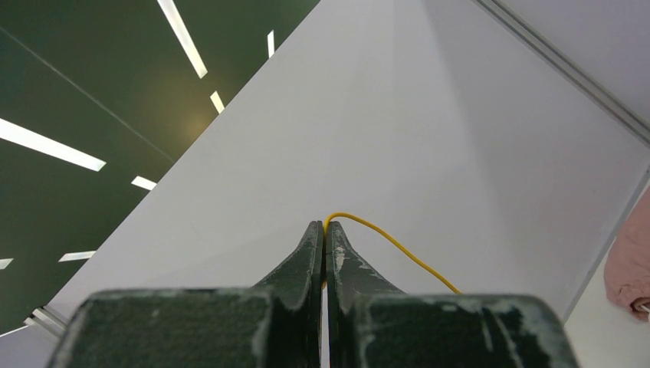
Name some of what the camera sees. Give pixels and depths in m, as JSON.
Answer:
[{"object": "dark ceiling", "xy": [77, 77], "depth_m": 1.782}]

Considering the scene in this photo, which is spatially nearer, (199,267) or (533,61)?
(199,267)

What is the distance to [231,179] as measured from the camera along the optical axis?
2.404ft

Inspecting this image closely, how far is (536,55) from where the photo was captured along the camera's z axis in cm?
87.0

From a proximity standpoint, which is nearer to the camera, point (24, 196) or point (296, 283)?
point (296, 283)

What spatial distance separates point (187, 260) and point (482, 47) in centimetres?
88.2

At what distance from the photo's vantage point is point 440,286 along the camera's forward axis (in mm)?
770

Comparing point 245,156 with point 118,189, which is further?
point 118,189

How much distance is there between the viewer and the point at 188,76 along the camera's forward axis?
251.8 cm

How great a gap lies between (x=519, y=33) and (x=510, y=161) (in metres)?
0.339

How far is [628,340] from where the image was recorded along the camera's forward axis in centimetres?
63.0

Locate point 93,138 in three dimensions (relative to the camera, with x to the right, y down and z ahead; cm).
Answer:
(-152.1, -29.9, 210.5)

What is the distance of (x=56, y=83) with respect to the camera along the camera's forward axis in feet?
5.585

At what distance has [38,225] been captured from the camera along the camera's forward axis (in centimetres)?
213.9

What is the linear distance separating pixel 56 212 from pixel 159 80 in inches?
44.47

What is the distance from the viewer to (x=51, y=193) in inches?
82.06

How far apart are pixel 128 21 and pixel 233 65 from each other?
1119mm

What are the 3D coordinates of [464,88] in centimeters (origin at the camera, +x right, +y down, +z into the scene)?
(34.1, -24.4, 83.4)
